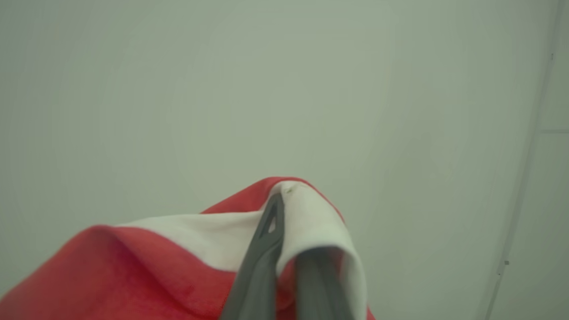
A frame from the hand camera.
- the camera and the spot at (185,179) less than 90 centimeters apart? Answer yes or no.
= Yes
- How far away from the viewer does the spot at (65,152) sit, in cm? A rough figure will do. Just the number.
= 39
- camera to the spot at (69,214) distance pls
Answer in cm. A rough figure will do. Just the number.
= 40
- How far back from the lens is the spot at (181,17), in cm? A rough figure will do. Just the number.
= 41
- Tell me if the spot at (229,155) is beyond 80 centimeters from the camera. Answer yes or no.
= No
